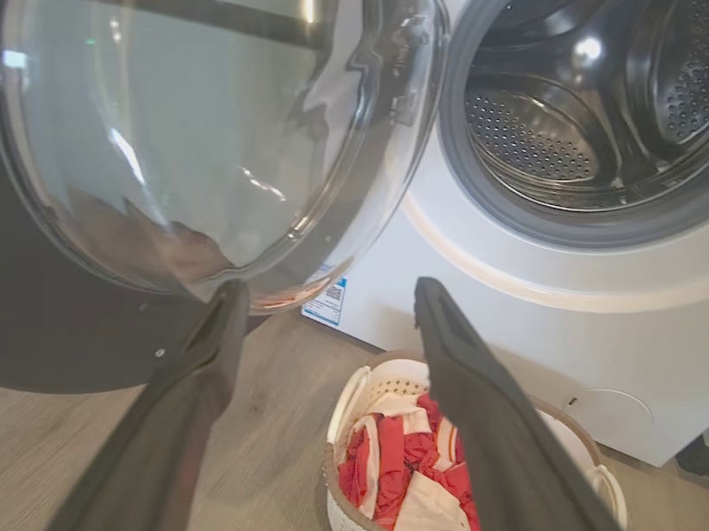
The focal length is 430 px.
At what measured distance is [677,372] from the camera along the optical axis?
1.787 feet

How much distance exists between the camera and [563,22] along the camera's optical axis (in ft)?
2.259

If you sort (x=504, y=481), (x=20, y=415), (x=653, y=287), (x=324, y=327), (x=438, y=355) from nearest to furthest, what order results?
(x=504, y=481) → (x=438, y=355) → (x=653, y=287) → (x=20, y=415) → (x=324, y=327)

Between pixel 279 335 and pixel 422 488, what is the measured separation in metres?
0.367

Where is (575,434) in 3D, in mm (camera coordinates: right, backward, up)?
(263, -529, -203)

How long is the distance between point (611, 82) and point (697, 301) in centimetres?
41.6

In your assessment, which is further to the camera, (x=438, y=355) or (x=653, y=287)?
(x=653, y=287)

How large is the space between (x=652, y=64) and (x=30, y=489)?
1.076 meters

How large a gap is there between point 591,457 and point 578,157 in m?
0.510

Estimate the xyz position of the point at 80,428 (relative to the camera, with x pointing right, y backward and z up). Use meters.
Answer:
(-0.388, -0.606, -0.232)

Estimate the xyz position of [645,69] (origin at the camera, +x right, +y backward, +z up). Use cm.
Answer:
(46.7, -67.3, 31.5)

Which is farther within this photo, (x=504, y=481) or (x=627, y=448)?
(x=627, y=448)

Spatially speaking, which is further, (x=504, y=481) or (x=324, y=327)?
(x=324, y=327)

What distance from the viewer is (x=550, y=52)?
2.368ft

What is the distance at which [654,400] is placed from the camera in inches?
22.91

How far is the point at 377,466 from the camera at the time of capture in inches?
20.17

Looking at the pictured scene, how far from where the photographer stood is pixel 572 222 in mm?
517

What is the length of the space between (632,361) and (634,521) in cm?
23.6

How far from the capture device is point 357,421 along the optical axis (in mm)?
543

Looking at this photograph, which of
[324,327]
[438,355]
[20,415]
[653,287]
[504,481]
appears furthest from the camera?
[324,327]

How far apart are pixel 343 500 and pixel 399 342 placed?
1.029 feet

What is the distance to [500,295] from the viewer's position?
0.587 meters

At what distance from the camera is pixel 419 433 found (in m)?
0.552
